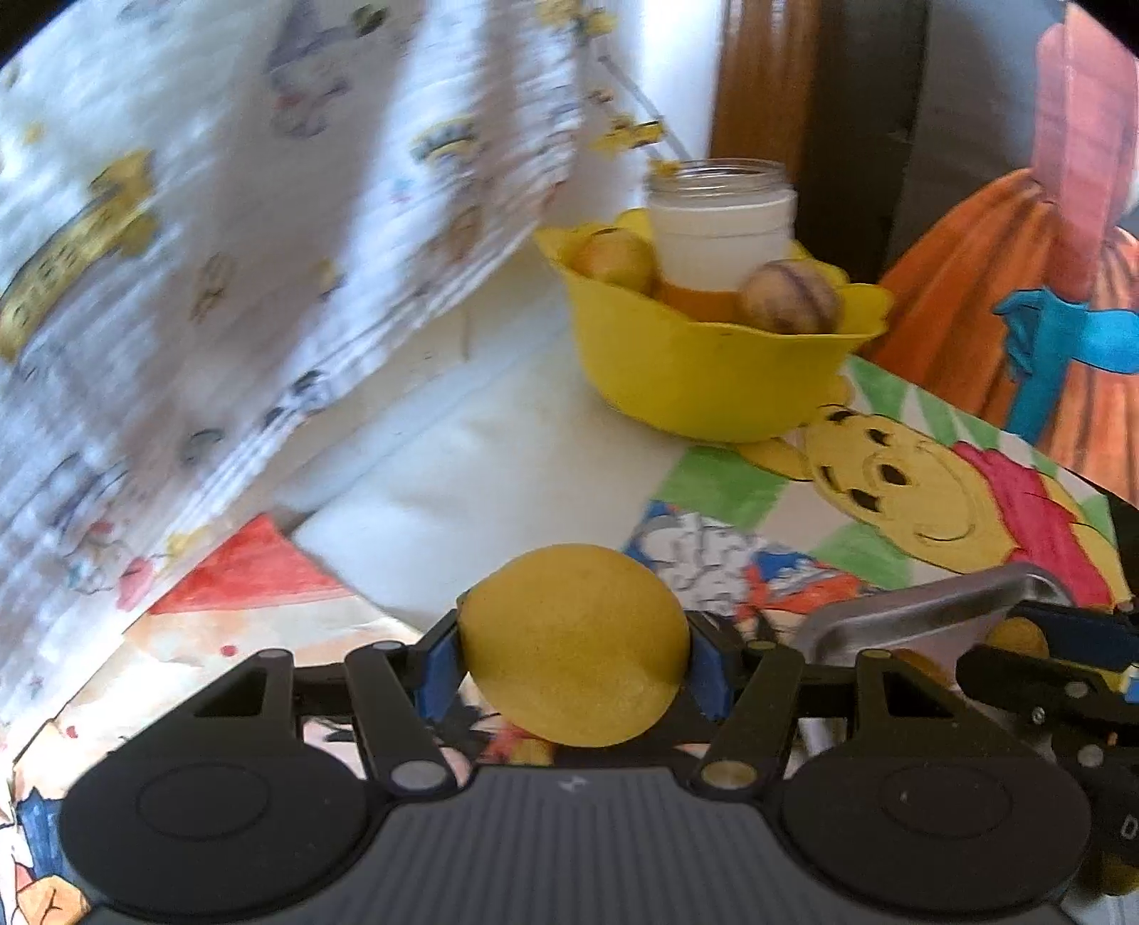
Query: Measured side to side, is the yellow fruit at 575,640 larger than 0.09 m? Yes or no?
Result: no
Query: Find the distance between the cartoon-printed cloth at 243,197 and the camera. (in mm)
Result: Its depth is about 128 mm.
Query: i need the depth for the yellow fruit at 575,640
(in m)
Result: 0.113 m, roughly.
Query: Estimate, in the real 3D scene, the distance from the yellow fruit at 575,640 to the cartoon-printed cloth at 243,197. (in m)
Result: About 0.171 m.
